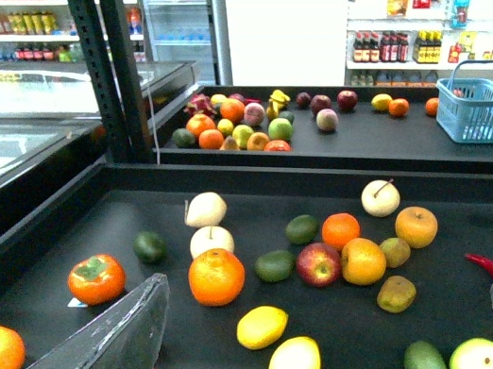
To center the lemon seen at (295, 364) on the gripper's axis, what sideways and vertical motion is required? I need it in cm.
About 1 centimeter to the left and 37 centimeters down.
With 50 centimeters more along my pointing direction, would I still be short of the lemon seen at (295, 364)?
No
